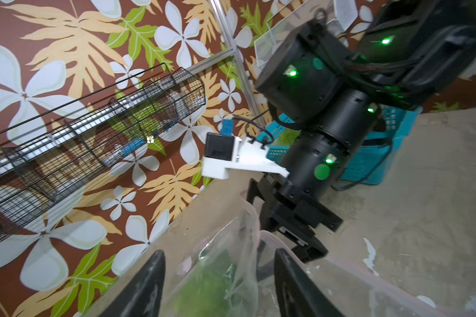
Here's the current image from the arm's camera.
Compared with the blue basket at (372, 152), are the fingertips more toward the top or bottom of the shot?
bottom
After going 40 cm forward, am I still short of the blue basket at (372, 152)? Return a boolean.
false
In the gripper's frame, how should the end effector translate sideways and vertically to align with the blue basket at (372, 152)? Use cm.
right: 28.3 cm; down: 5.5 cm
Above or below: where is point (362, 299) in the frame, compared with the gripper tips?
below
